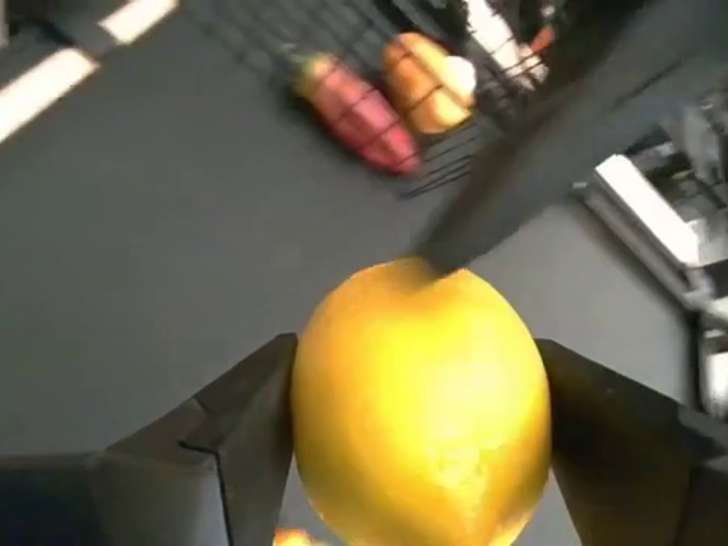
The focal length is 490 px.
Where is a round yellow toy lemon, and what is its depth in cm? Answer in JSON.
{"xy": [422, 419], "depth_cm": 7.8}
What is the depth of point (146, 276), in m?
0.286
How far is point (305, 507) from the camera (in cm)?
29.7
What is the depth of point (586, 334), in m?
0.535
